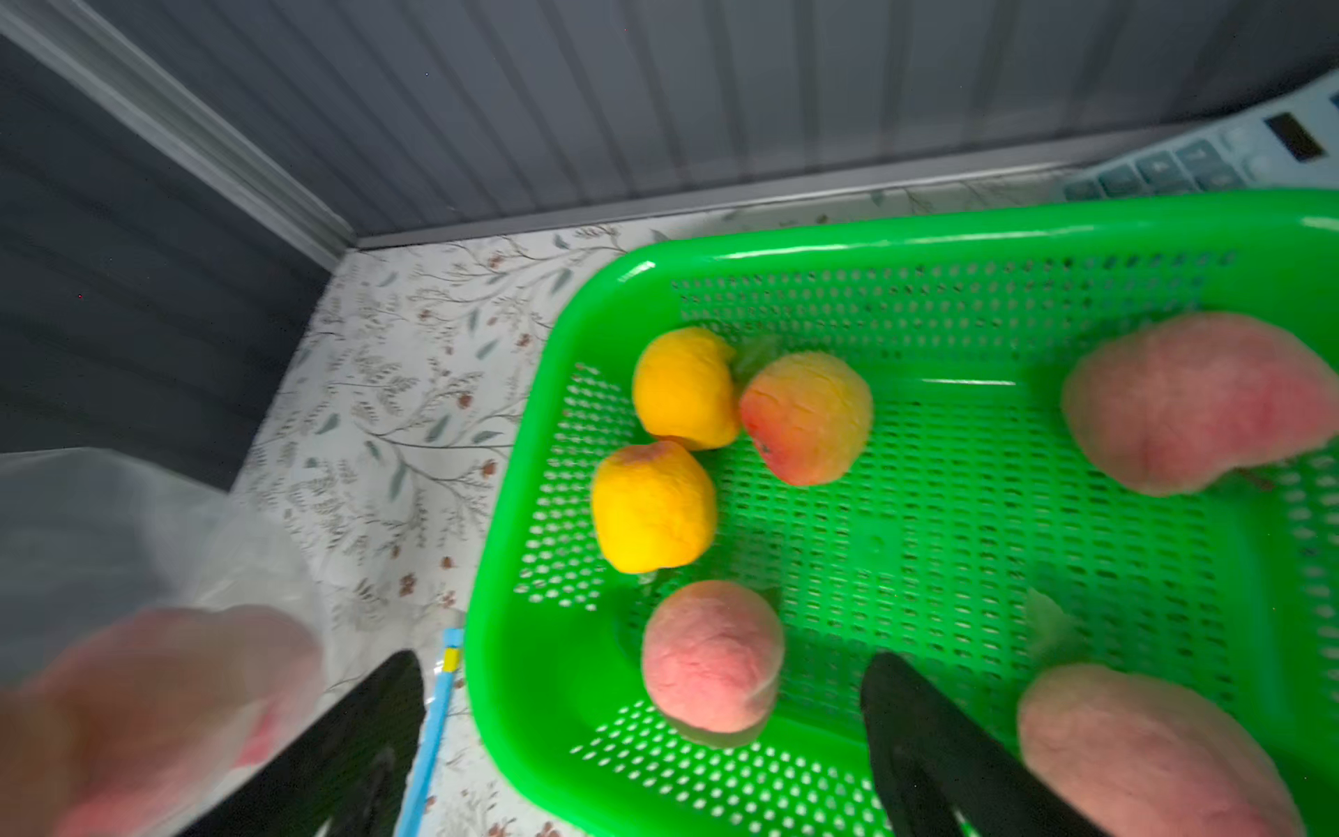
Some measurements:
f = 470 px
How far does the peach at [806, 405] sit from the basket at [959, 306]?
Around 4.0 inches.
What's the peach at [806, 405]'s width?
Around 2.3 inches.
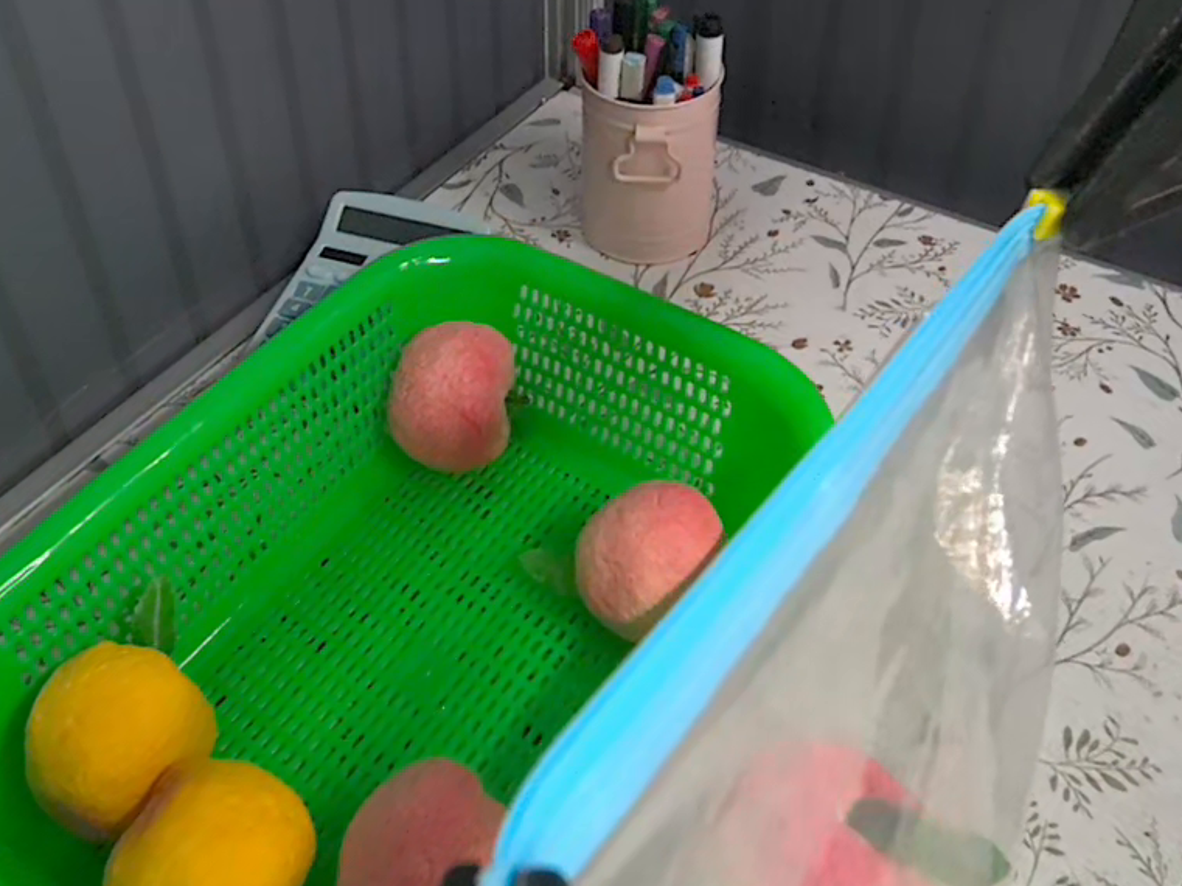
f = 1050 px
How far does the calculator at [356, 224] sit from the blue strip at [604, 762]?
Around 24.5 inches.
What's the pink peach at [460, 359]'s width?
Around 2.4 inches.
